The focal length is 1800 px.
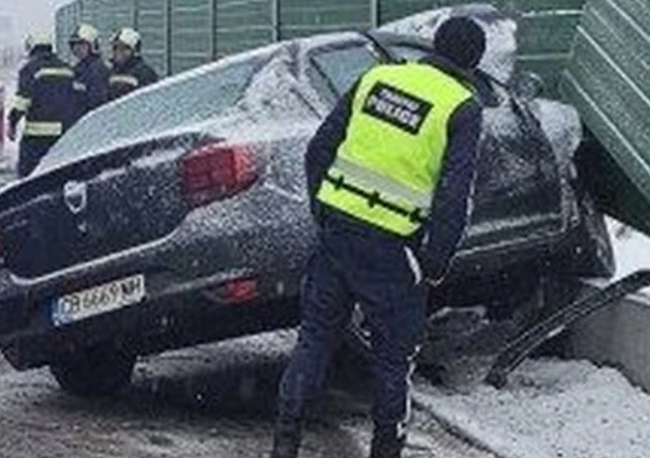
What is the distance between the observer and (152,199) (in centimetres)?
760

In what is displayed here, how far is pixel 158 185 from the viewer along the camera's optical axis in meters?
7.58

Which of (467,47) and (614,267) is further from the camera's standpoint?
(614,267)

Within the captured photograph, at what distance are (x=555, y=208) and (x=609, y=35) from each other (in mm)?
1155

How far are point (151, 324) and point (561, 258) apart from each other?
2.18m

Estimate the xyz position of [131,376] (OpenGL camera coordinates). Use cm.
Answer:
(-94, -72, -882)

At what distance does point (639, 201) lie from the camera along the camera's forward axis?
28.5 feet

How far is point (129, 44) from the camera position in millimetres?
14550

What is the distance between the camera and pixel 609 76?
9131mm

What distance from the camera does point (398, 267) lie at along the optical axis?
255 inches

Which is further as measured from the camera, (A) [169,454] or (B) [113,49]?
(B) [113,49]

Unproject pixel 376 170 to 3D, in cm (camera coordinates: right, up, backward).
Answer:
(18, 21, -641)

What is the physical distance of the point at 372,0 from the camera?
1277 cm

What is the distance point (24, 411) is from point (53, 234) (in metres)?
0.81

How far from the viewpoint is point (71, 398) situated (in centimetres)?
851

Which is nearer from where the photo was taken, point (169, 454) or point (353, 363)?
point (169, 454)

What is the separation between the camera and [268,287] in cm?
750

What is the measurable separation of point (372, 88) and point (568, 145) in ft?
8.82

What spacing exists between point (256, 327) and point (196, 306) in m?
0.41

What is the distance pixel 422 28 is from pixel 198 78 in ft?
4.63

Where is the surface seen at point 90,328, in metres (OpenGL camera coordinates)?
(-1.01, -0.43, -7.83)

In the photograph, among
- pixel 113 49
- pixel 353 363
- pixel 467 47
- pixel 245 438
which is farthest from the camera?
pixel 113 49

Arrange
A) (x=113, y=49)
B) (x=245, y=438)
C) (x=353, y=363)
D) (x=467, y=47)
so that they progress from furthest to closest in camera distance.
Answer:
(x=113, y=49) > (x=353, y=363) > (x=245, y=438) > (x=467, y=47)
